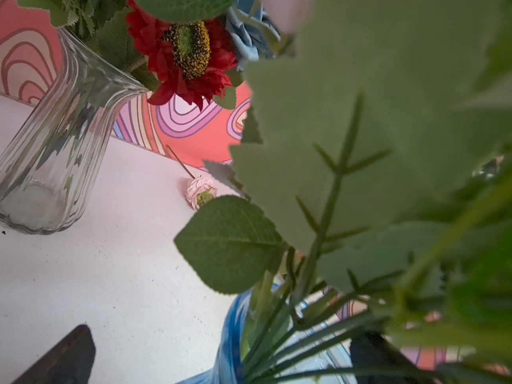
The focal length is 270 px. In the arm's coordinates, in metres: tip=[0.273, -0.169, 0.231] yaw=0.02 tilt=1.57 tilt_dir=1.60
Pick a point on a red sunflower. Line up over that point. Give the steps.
Red sunflower: pixel (189, 51)
Going straight down, the gripper lands at: (221, 340)
Error right in the picture ≈ -0.073 m
Error up in the picture ≈ 0.153 m
Picture right, in the arm's axes = (cos(yaw), sin(yaw)) = (cos(0.02), sin(0.02)) = (1.000, 0.020)
Picture up, in the arm's axes = (-sin(yaw), cos(yaw)) = (-0.020, 1.000)
Move = error right × picture right + error up × picture up = -0.073 × (1.000, 0.020) + 0.153 × (-0.020, 1.000) = (-0.076, 0.152) m
New position = tip + move = (0.273, -0.169) + (-0.076, 0.152) = (0.197, -0.017) m
Length of the move = √((-0.076)² + 0.152²) = 0.170 m
Lined up before the move (within 0.02 m)? 0.170 ≥ 0.02, so no
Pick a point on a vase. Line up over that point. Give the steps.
Vase: pixel (41, 176)
Going straight down, the gripper lands at: (221, 340)
Error right in the picture ≈ -0.129 m
Error up in the picture ≈ 0.192 m
Picture right, in the arm's axes = (cos(yaw), sin(yaw)) = (cos(0.02), sin(0.02)) = (1.000, 0.020)
Picture up, in the arm's axes = (-sin(yaw), cos(yaw)) = (-0.020, 1.000)
Move = error right × picture right + error up × picture up = -0.129 × (1.000, 0.020) + 0.192 × (-0.020, 1.000) = (-0.133, 0.189) m
New position = tip + move = (0.273, -0.169) + (-0.133, 0.189) = (0.140, 0.020) m
Length of the move = √((-0.133)² + 0.189²) = 0.231 m
Lined up before the move (within 0.02 m)? 0.231 ≥ 0.02, so no
